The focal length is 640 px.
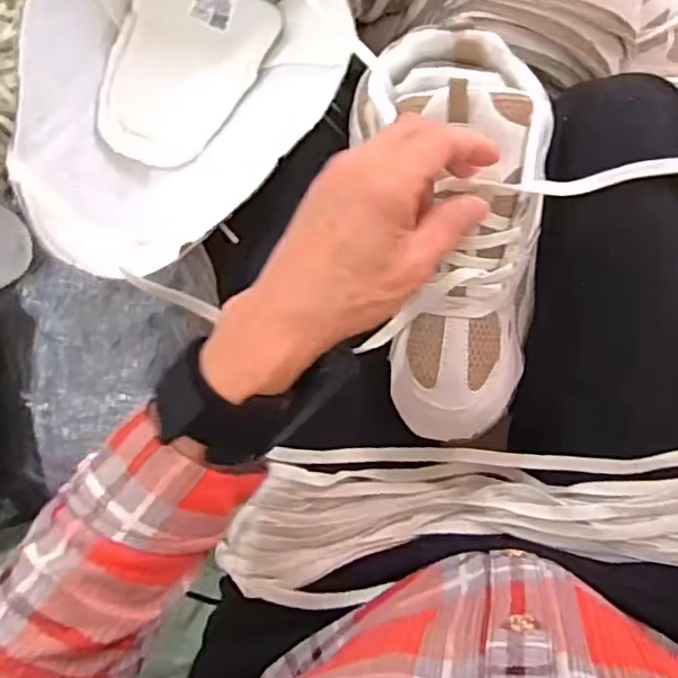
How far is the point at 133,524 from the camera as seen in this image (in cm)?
29.3

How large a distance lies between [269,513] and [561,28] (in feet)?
1.213

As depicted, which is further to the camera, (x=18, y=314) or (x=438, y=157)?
(x=18, y=314)

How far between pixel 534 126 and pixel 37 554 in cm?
30.2

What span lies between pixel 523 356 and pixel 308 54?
0.241m

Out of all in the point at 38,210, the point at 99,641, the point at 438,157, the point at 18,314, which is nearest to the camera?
the point at 438,157

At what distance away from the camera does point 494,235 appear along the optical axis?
0.346 metres

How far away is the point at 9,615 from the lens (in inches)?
11.89

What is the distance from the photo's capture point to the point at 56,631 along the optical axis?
0.979ft

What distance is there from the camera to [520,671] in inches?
9.13

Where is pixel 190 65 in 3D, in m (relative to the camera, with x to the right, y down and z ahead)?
(-0.091, -0.178, 0.416)

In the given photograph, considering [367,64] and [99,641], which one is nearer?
[99,641]

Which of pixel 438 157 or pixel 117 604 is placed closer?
pixel 438 157

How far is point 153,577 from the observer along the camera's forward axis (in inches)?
12.48

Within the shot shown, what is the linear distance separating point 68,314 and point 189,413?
0.505 m

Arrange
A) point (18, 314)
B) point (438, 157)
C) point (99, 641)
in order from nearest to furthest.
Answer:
1. point (438, 157)
2. point (99, 641)
3. point (18, 314)

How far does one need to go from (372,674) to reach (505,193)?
23.0cm

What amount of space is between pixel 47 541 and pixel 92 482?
0.094ft

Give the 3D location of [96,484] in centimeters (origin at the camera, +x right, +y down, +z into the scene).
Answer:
(-9.4, 5.6, 29.8)

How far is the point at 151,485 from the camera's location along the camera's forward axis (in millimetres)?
291

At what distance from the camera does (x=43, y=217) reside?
380 mm

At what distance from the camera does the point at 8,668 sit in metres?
0.296

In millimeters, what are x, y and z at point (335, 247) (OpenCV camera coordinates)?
(1, -41, 273)
